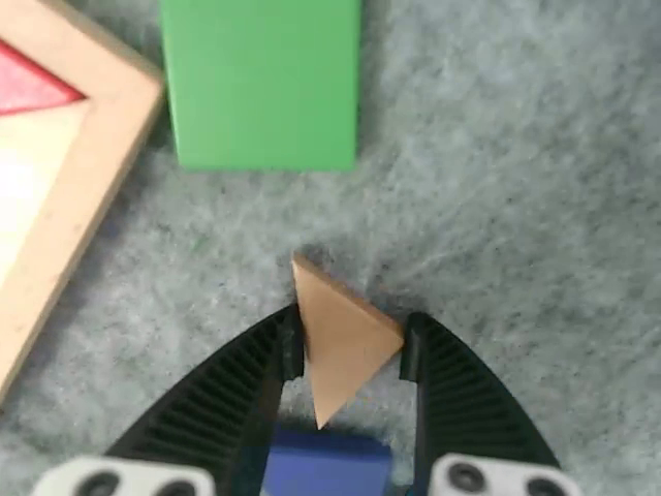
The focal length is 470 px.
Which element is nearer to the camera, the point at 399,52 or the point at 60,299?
the point at 399,52

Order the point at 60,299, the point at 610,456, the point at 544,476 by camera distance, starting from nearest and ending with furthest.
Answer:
the point at 544,476 → the point at 60,299 → the point at 610,456

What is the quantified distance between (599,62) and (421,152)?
4.2 cm

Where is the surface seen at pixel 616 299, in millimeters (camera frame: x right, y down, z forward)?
(79, 15, 127)

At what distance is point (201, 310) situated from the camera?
0.128 m

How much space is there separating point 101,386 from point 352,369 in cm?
7.4

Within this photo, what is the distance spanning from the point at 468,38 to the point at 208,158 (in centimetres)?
6.2

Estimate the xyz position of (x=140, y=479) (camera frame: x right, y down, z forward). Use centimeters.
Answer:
(-2.9, 3.7, 7.3)

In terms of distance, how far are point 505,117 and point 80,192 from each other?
3.80 inches

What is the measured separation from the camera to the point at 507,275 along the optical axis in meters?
0.125

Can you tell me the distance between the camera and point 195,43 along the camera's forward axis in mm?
94

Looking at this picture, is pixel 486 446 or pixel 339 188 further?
pixel 339 188

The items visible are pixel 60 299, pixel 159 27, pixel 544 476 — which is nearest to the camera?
pixel 544 476

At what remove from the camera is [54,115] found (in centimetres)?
9.8

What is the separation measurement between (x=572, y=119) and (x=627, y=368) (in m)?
0.078

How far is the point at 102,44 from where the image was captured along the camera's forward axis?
9.2 cm

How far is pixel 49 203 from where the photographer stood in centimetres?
10.4

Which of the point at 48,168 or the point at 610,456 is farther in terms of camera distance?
the point at 610,456

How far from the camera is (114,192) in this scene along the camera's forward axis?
4.24 inches

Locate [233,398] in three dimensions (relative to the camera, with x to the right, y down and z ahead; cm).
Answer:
(-1.8, 3.1, 9.3)

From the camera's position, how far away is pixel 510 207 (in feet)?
0.383

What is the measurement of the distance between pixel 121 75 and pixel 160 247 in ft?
0.143

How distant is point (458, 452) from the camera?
3.21 inches
